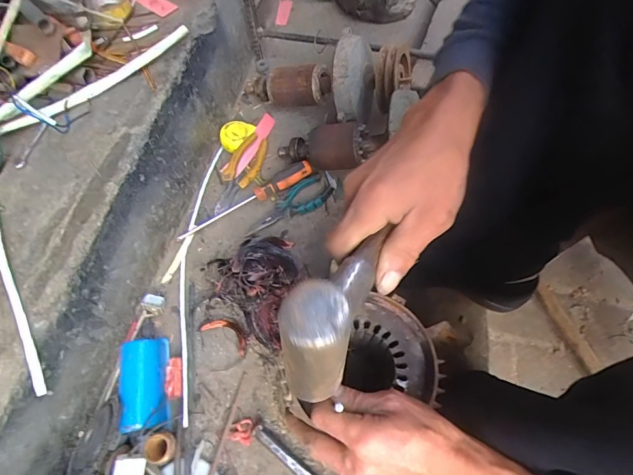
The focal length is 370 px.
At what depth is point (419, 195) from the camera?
250 mm

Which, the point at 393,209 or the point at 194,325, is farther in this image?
the point at 194,325

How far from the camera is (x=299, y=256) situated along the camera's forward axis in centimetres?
60.4

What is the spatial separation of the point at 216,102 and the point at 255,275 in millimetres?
349

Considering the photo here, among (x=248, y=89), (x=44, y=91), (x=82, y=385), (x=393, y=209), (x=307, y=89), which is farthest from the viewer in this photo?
(x=248, y=89)

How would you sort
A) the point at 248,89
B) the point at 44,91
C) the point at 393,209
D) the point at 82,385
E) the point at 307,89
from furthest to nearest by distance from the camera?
the point at 248,89 > the point at 307,89 > the point at 44,91 > the point at 82,385 > the point at 393,209

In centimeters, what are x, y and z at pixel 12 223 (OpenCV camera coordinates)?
(-37.4, -1.7, 45.8)

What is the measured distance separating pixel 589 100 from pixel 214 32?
0.590 meters

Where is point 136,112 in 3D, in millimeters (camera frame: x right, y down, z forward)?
(-253, -176, 524)

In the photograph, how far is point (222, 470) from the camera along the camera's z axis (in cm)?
48.5

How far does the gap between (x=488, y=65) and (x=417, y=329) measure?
0.847 feet

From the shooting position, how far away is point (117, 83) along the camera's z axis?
0.548 meters

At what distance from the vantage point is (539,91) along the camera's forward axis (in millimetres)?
272

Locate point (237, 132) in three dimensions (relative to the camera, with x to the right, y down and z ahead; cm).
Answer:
(-14.5, -19.4, 68.6)

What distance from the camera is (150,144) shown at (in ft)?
1.726

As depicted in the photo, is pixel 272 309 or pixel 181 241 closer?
pixel 272 309

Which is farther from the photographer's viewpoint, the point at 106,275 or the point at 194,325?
the point at 194,325

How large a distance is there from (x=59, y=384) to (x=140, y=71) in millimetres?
439

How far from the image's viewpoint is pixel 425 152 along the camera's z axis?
25.7 centimetres

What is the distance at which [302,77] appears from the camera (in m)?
0.659

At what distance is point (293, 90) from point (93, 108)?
31.9 cm

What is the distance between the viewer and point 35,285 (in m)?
0.423

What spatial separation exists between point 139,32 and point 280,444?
659 mm
